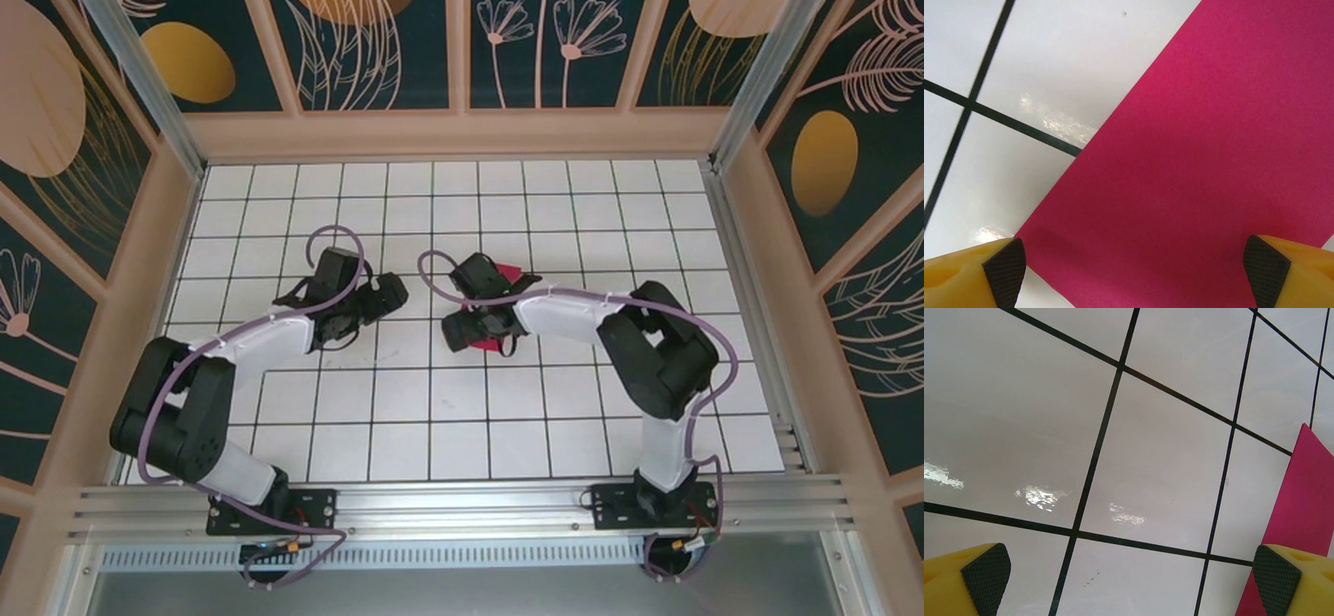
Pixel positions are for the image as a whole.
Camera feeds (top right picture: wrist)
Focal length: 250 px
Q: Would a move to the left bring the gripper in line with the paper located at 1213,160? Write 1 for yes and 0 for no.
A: 0
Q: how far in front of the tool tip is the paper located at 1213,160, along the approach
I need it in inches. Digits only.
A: 0.8
